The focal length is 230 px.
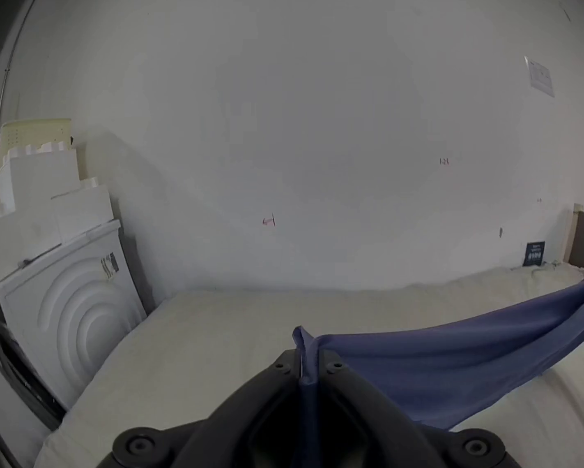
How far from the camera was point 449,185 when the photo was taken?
71.1 centimetres

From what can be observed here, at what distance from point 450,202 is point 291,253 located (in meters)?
0.626

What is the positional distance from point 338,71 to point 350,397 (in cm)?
83.6

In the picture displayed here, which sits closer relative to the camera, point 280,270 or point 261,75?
point 261,75

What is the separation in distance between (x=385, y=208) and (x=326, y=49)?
588mm

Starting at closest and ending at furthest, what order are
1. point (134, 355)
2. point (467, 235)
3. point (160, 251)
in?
point (134, 355)
point (467, 235)
point (160, 251)

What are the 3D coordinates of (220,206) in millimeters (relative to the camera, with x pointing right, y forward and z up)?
(-257, 810, 101)

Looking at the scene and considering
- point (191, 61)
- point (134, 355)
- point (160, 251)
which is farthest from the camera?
point (160, 251)

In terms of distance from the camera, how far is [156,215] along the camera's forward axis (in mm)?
844

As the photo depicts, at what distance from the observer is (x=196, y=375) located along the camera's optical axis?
455 millimetres

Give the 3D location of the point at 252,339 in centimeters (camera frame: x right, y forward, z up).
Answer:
(-11.0, 58.0, -28.3)

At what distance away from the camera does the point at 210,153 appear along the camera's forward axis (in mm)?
758

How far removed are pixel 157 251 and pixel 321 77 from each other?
0.909 metres

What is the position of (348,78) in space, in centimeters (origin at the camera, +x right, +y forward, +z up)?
(17.5, 64.4, 51.4)

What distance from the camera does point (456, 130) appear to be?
2.132 feet

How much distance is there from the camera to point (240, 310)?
0.723 meters

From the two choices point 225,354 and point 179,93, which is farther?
point 179,93

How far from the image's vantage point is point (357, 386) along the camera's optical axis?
72 mm

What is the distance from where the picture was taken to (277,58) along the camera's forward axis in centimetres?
64.2

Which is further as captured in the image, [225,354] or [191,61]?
[191,61]

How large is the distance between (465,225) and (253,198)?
2.665 feet

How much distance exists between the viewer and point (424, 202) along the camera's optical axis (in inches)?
29.14

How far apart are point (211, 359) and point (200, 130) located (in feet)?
2.361
